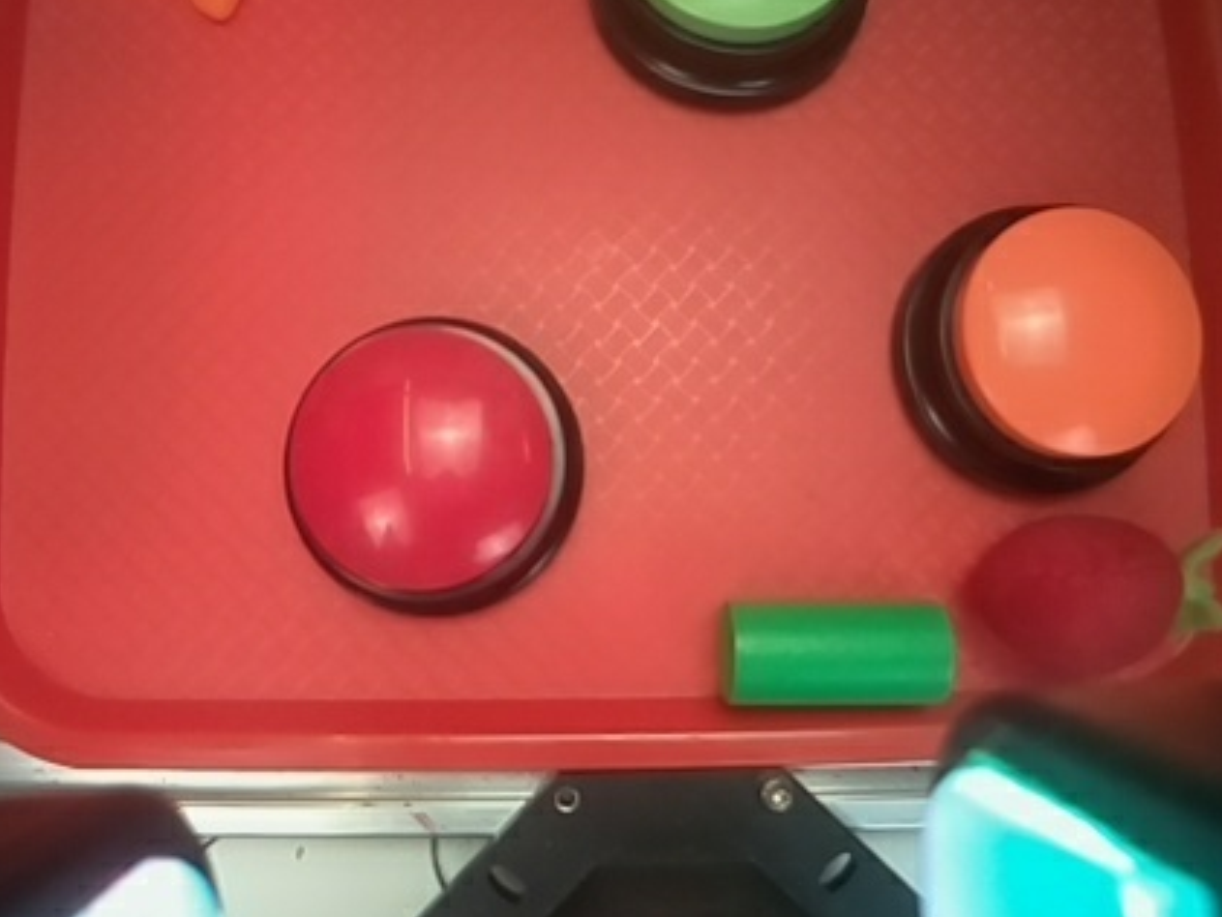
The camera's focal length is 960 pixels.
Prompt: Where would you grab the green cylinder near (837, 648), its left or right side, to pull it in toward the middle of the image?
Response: left

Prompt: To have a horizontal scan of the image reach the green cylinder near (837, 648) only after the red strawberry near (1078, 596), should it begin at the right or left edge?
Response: right

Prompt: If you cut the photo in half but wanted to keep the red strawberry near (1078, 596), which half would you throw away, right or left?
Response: left

